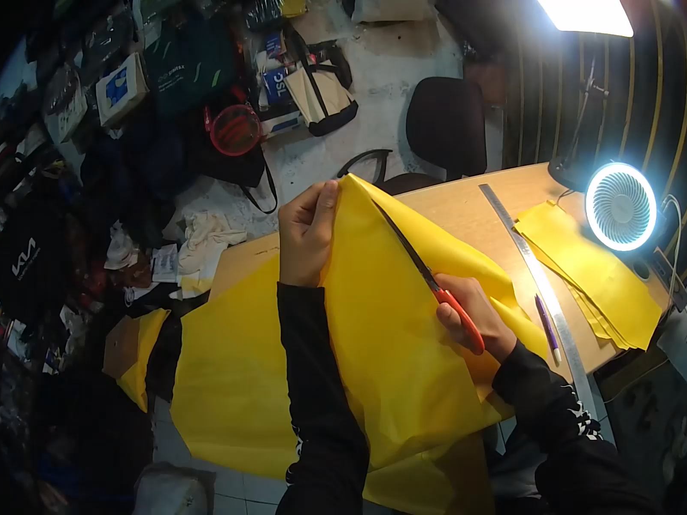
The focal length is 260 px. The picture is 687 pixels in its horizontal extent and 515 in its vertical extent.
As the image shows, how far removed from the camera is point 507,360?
0.26 metres

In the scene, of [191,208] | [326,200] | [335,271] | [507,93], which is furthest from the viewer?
[191,208]

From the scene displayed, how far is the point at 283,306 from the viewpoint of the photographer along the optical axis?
0.29 metres

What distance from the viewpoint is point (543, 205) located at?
0.50 m

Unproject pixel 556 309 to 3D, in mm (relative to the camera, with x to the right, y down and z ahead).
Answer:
(375, 91, 347)

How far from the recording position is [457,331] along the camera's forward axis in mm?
244

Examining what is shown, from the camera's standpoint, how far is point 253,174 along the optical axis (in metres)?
1.20

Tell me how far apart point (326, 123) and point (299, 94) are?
0.17 meters

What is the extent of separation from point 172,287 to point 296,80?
132.3cm

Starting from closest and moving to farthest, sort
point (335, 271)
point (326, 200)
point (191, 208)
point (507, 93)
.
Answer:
point (326, 200) < point (335, 271) < point (507, 93) < point (191, 208)

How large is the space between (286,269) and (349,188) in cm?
10.5

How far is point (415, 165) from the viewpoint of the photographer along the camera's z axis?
1332 mm

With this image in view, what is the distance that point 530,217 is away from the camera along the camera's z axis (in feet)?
1.59

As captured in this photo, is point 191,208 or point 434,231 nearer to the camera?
point 434,231

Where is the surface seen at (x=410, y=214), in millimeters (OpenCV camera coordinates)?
(74, -48, 284)

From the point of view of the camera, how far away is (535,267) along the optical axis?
41.6cm

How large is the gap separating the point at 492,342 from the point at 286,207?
273 millimetres

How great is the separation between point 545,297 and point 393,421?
34.3 centimetres

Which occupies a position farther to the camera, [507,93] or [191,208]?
[191,208]

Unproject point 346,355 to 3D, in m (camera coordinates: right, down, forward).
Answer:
(0.003, 0.120, 0.306)

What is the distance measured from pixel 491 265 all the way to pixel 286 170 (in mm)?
1171

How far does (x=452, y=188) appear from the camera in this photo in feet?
2.14
